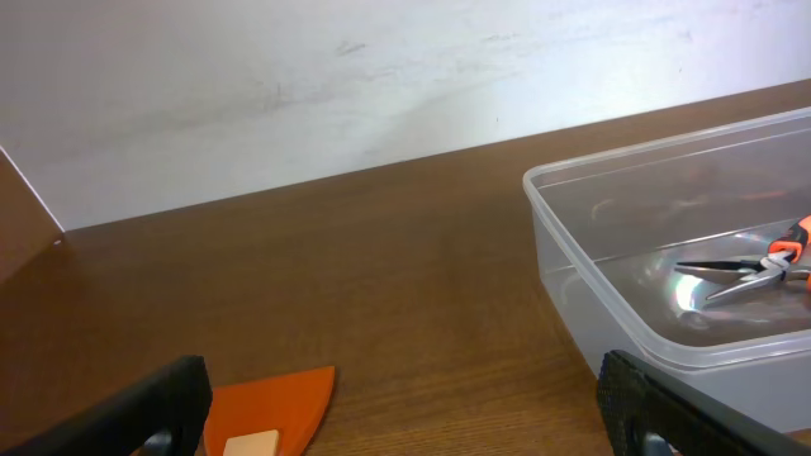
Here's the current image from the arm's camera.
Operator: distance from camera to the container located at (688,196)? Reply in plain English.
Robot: I'd say 32.7cm.
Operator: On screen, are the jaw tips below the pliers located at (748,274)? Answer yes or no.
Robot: Yes.
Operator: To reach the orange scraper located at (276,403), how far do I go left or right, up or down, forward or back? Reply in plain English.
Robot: Estimate: 9.1cm to the left, 16.3cm down and 13.2cm forward.
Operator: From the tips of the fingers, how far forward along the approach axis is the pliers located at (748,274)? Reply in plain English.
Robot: About 19.0cm.
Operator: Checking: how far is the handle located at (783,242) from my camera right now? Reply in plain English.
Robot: It's 31.0cm away.
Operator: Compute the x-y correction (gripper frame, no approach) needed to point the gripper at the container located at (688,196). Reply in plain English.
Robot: The alignment correction needed for the container located at (688,196) in the gripper's frame is 22.6cm to the right and 4.9cm down.
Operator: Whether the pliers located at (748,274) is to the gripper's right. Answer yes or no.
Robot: Yes
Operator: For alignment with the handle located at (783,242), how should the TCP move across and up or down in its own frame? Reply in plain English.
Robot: To line the gripper up with the handle located at (783,242) in its own frame, it should move 28.7cm to the right and 7.3cm down.
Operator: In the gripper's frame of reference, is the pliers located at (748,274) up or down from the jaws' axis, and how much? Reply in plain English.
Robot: In the tool frame, the vertical correction needed to align with the pliers located at (748,274) is 9.3cm down.
